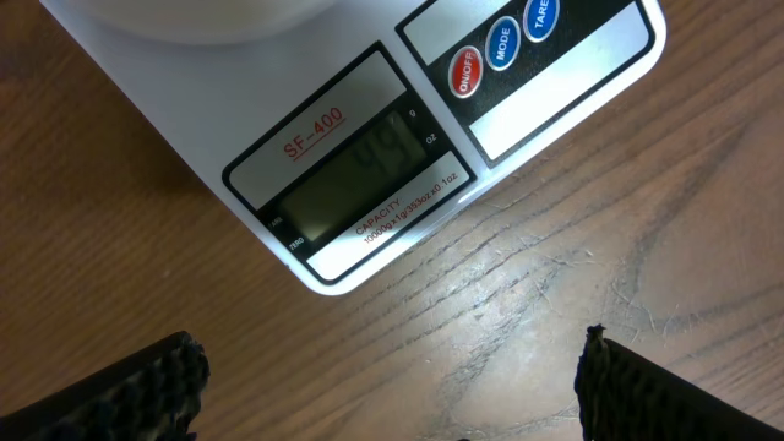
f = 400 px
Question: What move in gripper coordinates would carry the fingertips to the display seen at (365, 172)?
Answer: 0.9 cm to the left; 2.7 cm up; 5.9 cm forward

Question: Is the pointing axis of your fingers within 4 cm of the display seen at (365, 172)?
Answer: yep

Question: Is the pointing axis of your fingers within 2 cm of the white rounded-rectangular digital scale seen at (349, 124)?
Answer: nope

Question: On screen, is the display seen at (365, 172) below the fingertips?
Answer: nope

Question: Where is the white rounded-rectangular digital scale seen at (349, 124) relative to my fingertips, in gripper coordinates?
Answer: 1.4 cm to the left; 4.3 cm up; 6.0 cm forward

